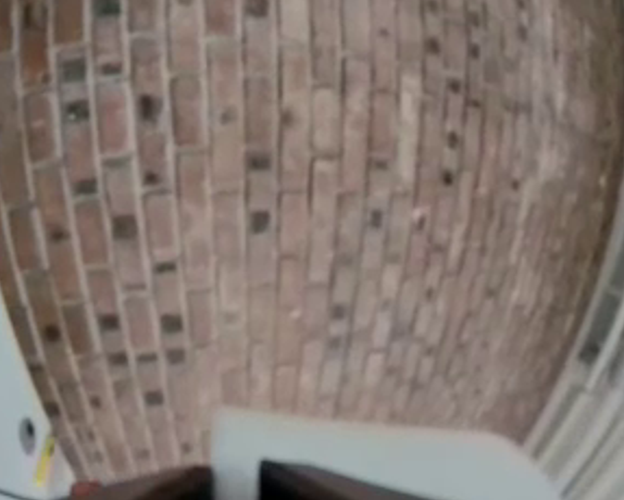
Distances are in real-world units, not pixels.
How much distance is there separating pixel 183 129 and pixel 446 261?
0.63 m

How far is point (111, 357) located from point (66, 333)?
10.0cm

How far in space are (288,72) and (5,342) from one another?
593 mm

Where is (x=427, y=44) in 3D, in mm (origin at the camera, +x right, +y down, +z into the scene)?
(237, -402, 617)

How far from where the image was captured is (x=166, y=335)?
1.825 feet

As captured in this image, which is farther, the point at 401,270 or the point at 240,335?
the point at 401,270

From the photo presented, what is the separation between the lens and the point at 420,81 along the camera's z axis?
2.067 feet

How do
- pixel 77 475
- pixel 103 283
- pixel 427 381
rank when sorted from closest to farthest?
pixel 103 283, pixel 77 475, pixel 427 381

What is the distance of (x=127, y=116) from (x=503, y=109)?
2.566 ft

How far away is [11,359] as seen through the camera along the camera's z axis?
0.30 metres

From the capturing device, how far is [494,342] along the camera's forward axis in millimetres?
958

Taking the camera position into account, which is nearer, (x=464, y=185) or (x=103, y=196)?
(x=103, y=196)

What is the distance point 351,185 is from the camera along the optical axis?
62.7 cm

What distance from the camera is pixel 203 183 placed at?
0.52 m

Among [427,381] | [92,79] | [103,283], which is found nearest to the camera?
[92,79]

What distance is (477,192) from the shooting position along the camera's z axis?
0.76m

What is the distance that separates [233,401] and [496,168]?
2.658 ft

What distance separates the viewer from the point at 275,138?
1.798ft

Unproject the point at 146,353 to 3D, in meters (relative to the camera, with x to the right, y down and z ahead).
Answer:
(-0.312, 0.195, 0.548)

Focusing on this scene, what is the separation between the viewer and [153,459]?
61.7 centimetres

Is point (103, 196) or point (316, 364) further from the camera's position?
point (316, 364)

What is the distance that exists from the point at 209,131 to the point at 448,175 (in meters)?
0.50

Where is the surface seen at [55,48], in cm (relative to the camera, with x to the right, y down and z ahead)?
(-36.0, -32.6, 36.9)
